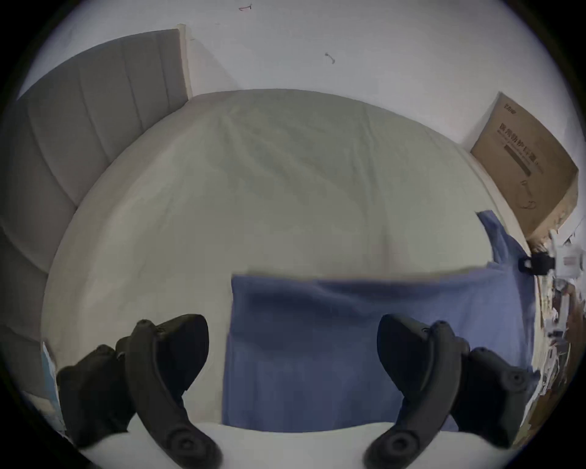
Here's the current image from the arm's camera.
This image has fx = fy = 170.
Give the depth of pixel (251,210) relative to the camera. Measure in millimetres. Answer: 180 millimetres
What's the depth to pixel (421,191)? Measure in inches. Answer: 9.2 inches
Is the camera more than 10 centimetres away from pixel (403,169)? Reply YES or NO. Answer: YES
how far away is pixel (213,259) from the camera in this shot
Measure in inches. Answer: 5.8 inches
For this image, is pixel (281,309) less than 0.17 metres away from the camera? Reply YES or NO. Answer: YES
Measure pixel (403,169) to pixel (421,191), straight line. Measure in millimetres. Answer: 56 millimetres
